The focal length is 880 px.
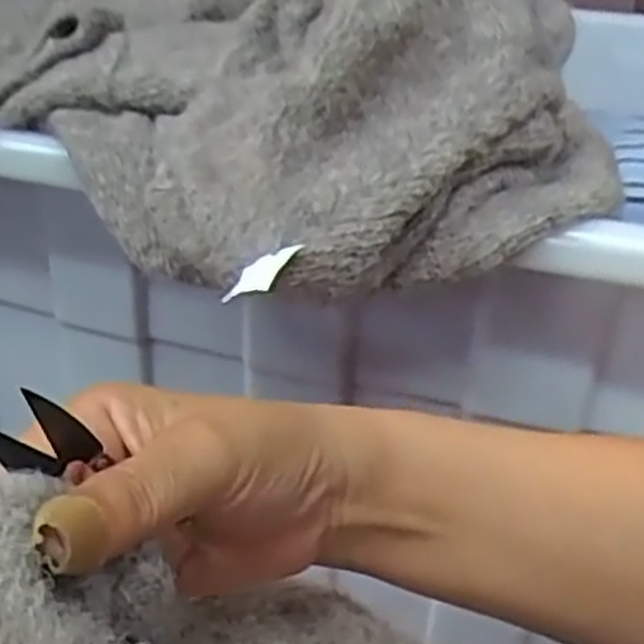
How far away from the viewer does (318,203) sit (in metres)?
0.406

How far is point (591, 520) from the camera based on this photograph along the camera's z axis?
0.304m

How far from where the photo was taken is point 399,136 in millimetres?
419

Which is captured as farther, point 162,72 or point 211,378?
point 211,378

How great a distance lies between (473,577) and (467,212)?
198mm

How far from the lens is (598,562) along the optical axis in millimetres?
303

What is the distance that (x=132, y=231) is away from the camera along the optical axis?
46.1 cm

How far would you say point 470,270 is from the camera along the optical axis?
0.447m

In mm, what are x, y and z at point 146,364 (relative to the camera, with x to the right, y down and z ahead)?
(-124, 30, 616)

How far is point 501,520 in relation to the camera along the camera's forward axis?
11.87 inches

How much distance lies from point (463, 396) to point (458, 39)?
21.5 centimetres

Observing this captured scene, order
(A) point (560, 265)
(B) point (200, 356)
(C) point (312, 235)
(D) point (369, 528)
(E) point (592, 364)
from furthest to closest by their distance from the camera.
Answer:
1. (B) point (200, 356)
2. (E) point (592, 364)
3. (A) point (560, 265)
4. (C) point (312, 235)
5. (D) point (369, 528)

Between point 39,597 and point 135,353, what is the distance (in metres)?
0.426

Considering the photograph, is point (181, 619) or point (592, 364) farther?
point (592, 364)

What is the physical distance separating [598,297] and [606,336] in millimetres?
26

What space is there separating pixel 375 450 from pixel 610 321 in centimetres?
26.1

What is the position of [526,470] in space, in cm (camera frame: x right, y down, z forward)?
(7.0, 5.1, 30.7)

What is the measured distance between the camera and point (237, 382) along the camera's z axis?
23.70 inches

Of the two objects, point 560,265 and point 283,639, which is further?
point 560,265

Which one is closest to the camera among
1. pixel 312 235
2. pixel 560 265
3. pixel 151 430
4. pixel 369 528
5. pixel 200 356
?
pixel 151 430

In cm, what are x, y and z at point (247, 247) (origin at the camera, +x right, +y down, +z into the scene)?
(-3.4, -3.4, 40.4)

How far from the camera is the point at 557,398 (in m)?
0.536

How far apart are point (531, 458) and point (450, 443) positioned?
0.030 m
